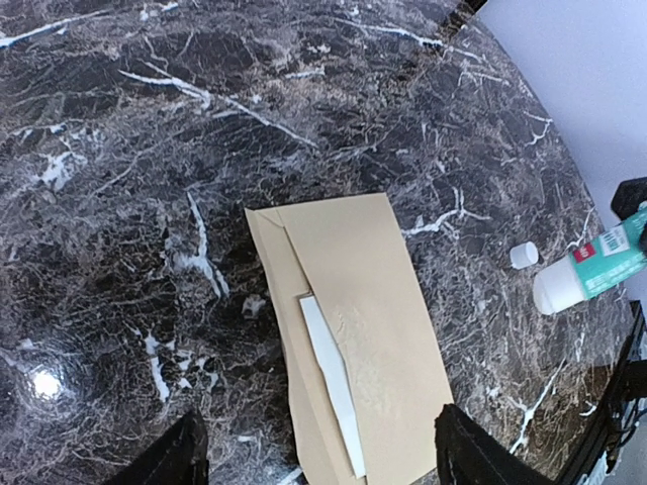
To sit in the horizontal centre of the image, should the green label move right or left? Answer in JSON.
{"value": "left"}
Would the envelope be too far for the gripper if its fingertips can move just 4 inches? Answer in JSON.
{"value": true}
